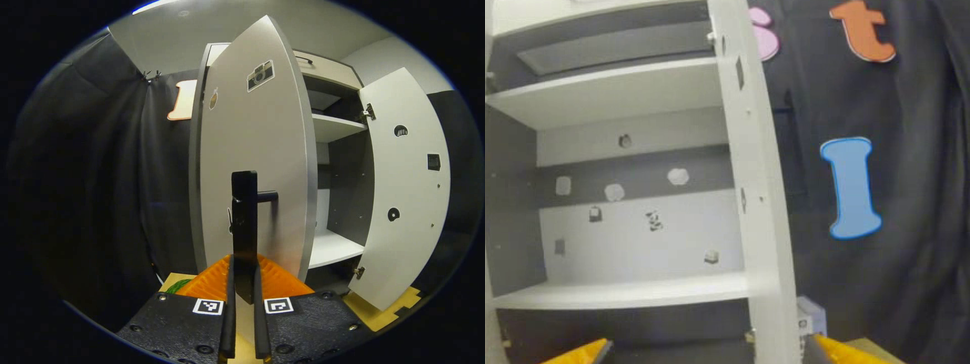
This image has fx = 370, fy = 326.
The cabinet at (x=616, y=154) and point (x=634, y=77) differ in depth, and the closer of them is point (x=634, y=77).
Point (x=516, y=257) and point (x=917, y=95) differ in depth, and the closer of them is point (x=516, y=257).
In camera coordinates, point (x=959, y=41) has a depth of 91 cm.
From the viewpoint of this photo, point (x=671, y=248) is 86 cm away.
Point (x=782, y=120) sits 96 cm from the camera.
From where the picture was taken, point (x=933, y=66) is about 95 cm away.
